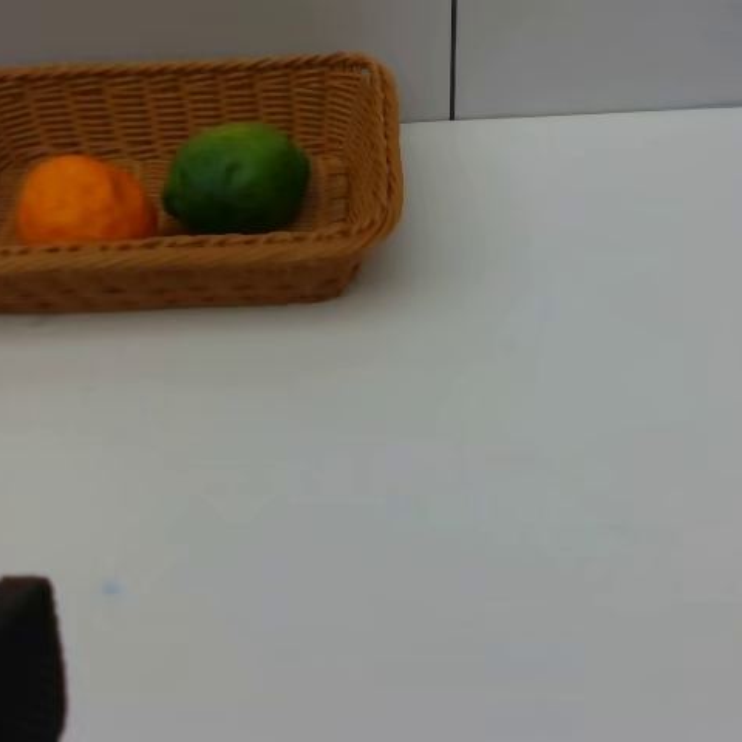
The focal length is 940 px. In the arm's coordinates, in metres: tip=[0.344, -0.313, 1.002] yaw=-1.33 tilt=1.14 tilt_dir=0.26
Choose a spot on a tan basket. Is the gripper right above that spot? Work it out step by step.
Tan basket: at (156, 271)
Going straight down, the gripper lands: below the image
Offset right in the image ≈ -0.126 m
Offset up in the image ≈ 0.329 m
Image right, in the arm's axes = (cos(yaw), sin(yaw)) = (cos(-1.33), sin(-1.33)) = (0.238, -0.971)
Image up, in the arm's axes = (-sin(yaw), cos(yaw)) = (0.971, 0.238)
Move = offset right · image right + offset up · image up = -0.126 · (0.238, -0.971) + 0.329 · (0.971, 0.238) = (0.289, 0.201) m
New position = tip + move = (0.344, -0.313) + (0.289, 0.201) = (0.633, -0.112) m
Length of the move = √(0.289² + 0.201²) = 0.352 m
Lined up (within 0.02 m)? 0.352 ≥ 0.02, so no
